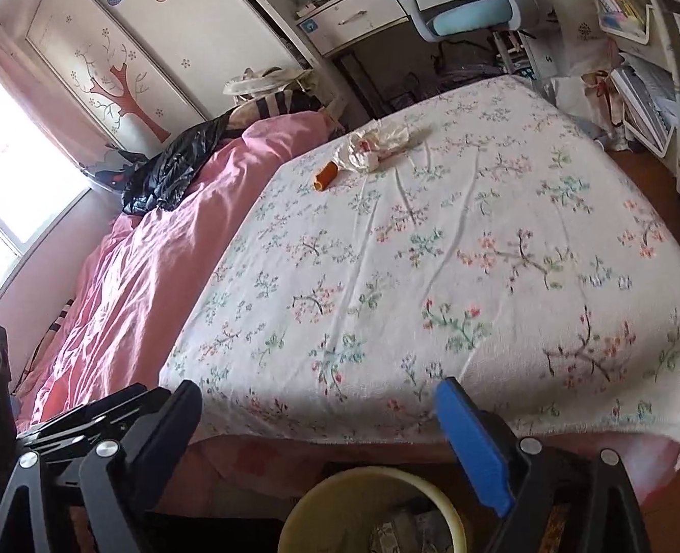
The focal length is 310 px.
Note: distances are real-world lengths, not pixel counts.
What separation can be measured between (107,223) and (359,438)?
178.1 centimetres

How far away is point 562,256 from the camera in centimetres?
15.8

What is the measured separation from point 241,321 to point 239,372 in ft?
0.232

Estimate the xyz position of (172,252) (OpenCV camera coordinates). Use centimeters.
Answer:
(-27.9, -4.5, 47.3)

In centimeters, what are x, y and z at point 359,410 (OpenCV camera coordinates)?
(1.3, 8.4, 18.5)

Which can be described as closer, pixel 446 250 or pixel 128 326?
pixel 446 250

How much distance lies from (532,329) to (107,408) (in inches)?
11.33

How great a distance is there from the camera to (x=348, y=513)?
1.139 feet

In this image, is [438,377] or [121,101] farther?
[121,101]

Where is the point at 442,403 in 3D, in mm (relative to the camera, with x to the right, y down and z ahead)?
(37, 44, 102)

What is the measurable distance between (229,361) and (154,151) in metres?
1.798

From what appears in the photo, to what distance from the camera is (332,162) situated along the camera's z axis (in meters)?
0.445

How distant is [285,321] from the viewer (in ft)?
0.876

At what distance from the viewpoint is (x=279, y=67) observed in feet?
3.719

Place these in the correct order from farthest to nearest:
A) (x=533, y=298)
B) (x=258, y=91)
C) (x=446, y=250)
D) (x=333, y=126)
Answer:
1. (x=258, y=91)
2. (x=333, y=126)
3. (x=446, y=250)
4. (x=533, y=298)

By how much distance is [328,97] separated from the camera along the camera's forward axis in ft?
3.794

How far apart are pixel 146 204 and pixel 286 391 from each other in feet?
4.214

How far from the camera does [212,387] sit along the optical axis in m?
0.255

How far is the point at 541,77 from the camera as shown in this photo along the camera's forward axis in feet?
2.873

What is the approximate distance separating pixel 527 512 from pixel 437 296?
16.0 cm

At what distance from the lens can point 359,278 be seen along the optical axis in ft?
0.839

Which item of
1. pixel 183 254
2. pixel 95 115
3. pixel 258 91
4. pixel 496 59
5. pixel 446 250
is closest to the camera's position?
pixel 446 250

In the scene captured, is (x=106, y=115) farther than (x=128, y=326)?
Yes
